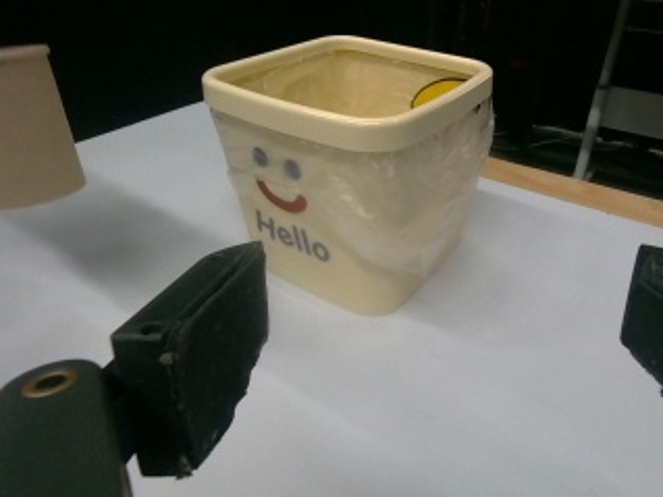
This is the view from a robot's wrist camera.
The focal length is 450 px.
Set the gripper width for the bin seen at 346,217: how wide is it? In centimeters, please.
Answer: 17.5 centimeters.
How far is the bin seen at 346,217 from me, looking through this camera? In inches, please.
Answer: 10.8 inches.
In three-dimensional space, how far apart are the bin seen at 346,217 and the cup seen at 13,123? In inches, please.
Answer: 7.4 inches.
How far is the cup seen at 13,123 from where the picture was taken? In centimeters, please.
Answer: 24.6 centimeters.
